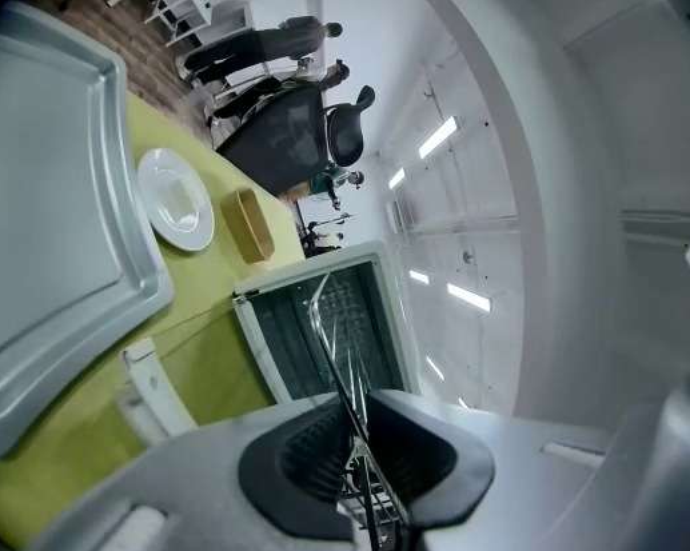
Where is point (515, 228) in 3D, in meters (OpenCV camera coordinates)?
(2.330, -0.703, 2.246)

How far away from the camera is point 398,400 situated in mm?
78

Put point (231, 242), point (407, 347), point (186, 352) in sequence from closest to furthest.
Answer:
1. point (186, 352)
2. point (407, 347)
3. point (231, 242)

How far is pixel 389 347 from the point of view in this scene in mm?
334

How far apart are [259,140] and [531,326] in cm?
186.1

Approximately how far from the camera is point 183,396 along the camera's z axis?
168 mm

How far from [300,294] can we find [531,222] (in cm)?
143.1

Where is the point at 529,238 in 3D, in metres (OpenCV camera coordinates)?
(1.177, -0.272, 1.015)

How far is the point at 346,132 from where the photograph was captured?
65.9 centimetres

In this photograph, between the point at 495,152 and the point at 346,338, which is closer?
the point at 346,338

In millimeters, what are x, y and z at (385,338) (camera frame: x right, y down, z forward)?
(70, 110, 337)

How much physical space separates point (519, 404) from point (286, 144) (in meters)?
2.530

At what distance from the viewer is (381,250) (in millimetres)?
294

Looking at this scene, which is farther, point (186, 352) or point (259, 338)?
point (259, 338)

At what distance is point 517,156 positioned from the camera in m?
0.912

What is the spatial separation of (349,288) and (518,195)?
139.1cm

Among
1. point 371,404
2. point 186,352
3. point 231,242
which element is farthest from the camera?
point 231,242

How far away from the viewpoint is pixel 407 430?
6.4cm

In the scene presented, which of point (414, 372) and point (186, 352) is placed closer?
point (186, 352)

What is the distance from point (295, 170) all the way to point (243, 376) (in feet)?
2.468

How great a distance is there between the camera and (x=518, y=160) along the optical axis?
0.915m

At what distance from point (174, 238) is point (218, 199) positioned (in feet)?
0.633

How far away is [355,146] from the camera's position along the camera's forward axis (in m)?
0.748
